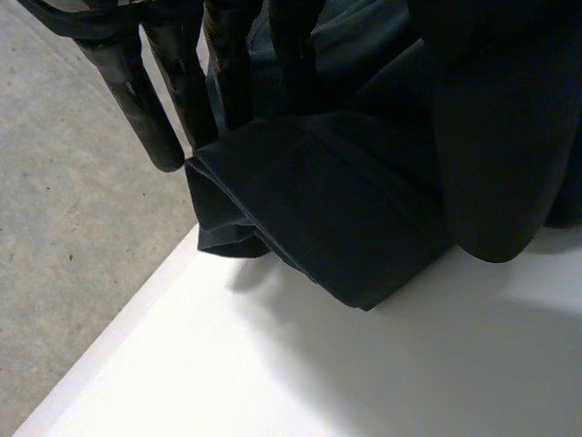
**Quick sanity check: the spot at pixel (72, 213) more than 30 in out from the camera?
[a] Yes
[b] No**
b

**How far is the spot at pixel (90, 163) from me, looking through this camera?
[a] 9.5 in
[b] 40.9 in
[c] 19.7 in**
c

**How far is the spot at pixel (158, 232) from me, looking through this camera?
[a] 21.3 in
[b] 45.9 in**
a

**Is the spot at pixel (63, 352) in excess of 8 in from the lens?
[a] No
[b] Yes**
b

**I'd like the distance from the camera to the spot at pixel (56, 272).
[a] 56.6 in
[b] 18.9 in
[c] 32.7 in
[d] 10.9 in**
b

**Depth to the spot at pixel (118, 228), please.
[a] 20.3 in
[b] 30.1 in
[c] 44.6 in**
a

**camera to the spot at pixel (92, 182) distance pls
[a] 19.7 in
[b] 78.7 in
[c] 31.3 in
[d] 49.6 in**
a

